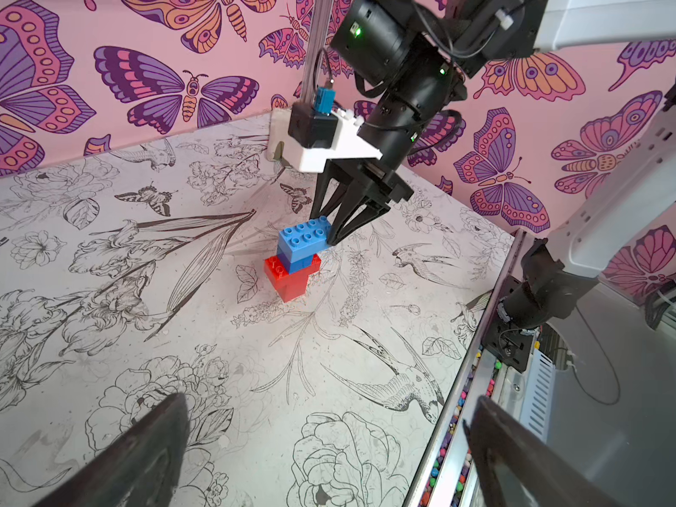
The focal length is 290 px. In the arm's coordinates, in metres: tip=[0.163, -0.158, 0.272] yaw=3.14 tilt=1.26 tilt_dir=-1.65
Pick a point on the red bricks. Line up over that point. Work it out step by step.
Red bricks: at (289, 284)
Where the gripper would land: (269, 504)
Error right in the image ≈ -0.010 m, after correcting for the viewing angle (in raw pixels, the point is right of the landing spot)
Error up in the image ≈ 0.182 m
Image right, in the arm's axes = (cos(yaw), sin(yaw)) = (cos(3.14), sin(3.14)) = (-1.000, 0.002)
Image up, in the arm's axes = (-sin(yaw), cos(yaw)) = (-0.002, -1.000)
Move = error right × image right + error up × image up = -0.010 × (-1.000, 0.002) + 0.182 × (-0.002, -1.000) = (0.010, -0.182) m
Target = tip + move = (0.163, -0.158) + (0.010, -0.182) = (0.173, -0.340) m
Distance to move = √(0.010² + (-0.182)²) = 0.182 m
Lined up already (within 0.02 m)? 0.182 ≥ 0.02, so no
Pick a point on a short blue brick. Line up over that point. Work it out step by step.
Short blue brick: at (302, 263)
Where the gripper would land: (269, 504)
Error right in the image ≈ 0.001 m
Error up in the image ≈ 0.190 m
Image right, in the arm's axes = (cos(yaw), sin(yaw)) = (cos(3.14), sin(3.14)) = (-1.000, 0.002)
Image up, in the arm's axes = (-sin(yaw), cos(yaw)) = (-0.002, -1.000)
Move = error right × image right + error up × image up = 0.001 × (-1.000, 0.002) + 0.190 × (-0.002, -1.000) = (-0.001, -0.190) m
Target = tip + move = (0.163, -0.158) + (-0.001, -0.190) = (0.162, -0.348) m
Distance to move = √((-0.001)² + (-0.190)²) = 0.190 m
Lined up already (within 0.02 m)? 0.190 ≥ 0.02, so no
